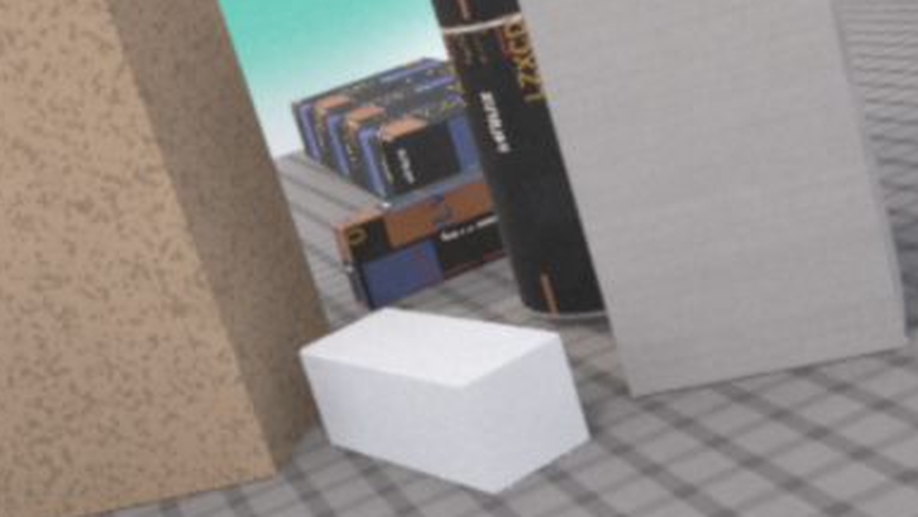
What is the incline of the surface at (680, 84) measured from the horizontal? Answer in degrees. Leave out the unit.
90
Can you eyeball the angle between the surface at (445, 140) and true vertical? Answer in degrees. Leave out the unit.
0
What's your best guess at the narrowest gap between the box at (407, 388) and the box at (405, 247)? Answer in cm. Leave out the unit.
9.7
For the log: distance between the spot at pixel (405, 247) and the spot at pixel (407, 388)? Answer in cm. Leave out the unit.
15.6
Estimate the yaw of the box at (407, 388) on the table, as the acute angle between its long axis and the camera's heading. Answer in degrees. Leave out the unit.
31
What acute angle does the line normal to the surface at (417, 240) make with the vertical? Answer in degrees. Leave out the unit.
90
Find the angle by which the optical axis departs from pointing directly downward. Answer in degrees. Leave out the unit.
76
